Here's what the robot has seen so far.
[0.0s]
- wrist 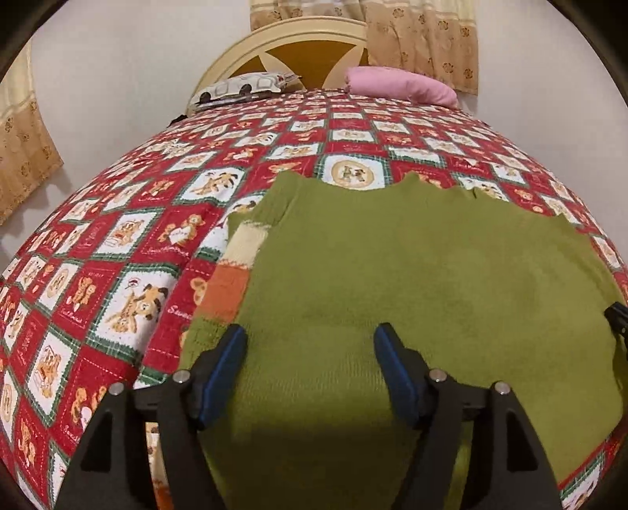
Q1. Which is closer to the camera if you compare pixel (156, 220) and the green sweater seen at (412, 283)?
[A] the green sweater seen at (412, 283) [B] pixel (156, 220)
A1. [A] the green sweater seen at (412, 283)

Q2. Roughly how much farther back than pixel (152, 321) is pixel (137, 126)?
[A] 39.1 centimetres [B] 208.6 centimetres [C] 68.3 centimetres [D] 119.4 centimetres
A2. [D] 119.4 centimetres

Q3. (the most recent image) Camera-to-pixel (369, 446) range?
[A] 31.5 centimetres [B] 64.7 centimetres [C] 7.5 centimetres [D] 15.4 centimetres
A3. [C] 7.5 centimetres

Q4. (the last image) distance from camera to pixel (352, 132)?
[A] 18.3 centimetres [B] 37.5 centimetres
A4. [B] 37.5 centimetres

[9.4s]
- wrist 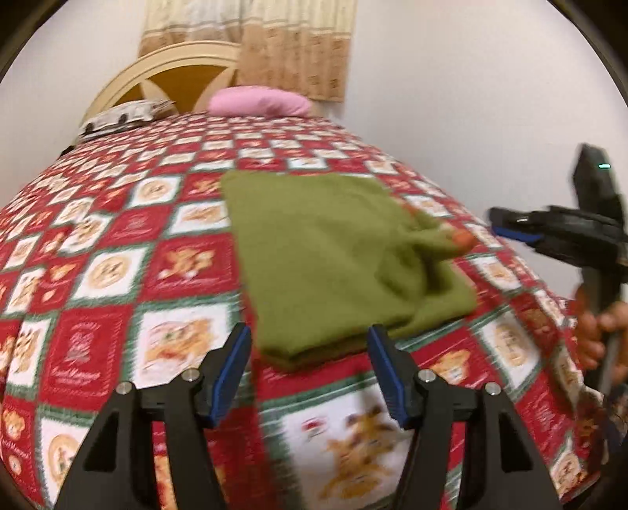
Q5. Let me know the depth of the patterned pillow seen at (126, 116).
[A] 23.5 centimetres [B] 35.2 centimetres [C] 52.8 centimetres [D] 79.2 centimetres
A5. [D] 79.2 centimetres

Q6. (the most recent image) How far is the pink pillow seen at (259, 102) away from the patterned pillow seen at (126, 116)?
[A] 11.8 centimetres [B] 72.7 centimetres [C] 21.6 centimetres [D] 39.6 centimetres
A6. [B] 72.7 centimetres

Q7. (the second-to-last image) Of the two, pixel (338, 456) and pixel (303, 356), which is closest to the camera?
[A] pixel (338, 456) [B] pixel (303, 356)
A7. [A] pixel (338, 456)

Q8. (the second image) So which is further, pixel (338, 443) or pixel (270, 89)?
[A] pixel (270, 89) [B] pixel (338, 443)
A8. [A] pixel (270, 89)

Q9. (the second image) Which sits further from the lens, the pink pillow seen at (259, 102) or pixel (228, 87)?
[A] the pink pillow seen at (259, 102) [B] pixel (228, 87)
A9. [B] pixel (228, 87)

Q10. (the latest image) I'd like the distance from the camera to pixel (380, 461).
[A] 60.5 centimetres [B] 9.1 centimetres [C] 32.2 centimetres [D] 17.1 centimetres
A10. [B] 9.1 centimetres

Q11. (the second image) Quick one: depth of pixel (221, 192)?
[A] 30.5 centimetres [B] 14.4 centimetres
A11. [A] 30.5 centimetres

